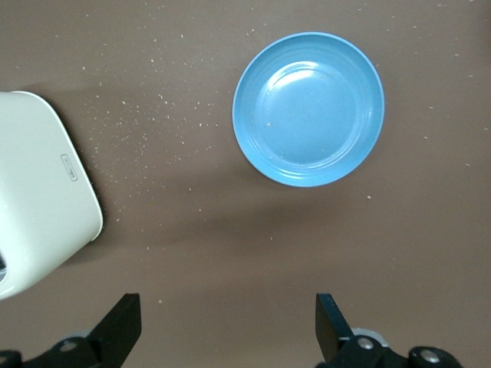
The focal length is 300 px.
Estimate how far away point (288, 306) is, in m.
0.504
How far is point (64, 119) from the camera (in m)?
0.421
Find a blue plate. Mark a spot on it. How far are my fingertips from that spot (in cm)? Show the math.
Where the fingertips would meet: at (229, 299), depth ≈ 16.4 cm
Blue plate: at (308, 110), depth ≈ 40.7 cm
Forward = object depth - fingertip depth = 40.7 - 16.4 = 24.3 cm
Right of the fingertips ≈ 9.2 cm
Down from the fingertips ≈ -16.7 cm
Straight-line distance = √(forward² + right² + down²) = √(24.3² + 9.2² + (-16.7)²) = 30.9 cm
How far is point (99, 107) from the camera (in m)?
0.416
